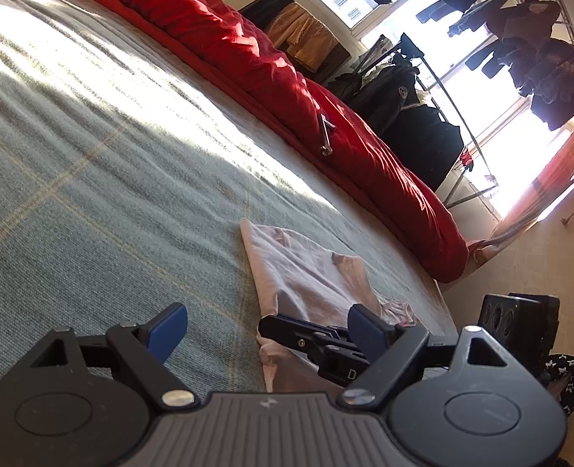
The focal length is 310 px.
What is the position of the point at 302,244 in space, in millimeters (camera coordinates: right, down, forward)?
(19, 13, 361)

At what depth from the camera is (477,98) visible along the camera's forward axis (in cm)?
229.0

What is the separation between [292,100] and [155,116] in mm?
403

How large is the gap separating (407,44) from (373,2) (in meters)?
0.796

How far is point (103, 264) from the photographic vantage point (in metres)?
0.150

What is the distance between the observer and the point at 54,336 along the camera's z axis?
2.89 inches

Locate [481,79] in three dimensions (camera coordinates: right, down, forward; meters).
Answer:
(1.833, -1.413, 2.153)

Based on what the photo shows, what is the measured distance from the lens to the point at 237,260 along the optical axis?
0.255 metres

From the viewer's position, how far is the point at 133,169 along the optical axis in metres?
0.220

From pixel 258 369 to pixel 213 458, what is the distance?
0.522 ft

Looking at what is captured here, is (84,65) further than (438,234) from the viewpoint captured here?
No

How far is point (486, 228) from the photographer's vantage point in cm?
201.5

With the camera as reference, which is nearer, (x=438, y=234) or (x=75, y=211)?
(x=75, y=211)

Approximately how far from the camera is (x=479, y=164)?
2302 millimetres

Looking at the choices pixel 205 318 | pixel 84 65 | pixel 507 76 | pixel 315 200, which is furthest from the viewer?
pixel 507 76

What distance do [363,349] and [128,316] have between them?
12.1 centimetres

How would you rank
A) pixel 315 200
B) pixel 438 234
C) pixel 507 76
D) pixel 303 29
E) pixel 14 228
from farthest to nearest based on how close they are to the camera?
pixel 507 76 → pixel 303 29 → pixel 438 234 → pixel 315 200 → pixel 14 228

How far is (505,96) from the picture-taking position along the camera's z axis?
7.363ft

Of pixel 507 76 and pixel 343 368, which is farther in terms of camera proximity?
pixel 507 76

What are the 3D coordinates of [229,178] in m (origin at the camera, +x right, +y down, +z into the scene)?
(-0.065, -0.064, 0.344)

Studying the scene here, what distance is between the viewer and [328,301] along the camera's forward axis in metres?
0.301

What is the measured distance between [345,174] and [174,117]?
487mm

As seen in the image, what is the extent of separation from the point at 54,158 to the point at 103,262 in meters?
0.088
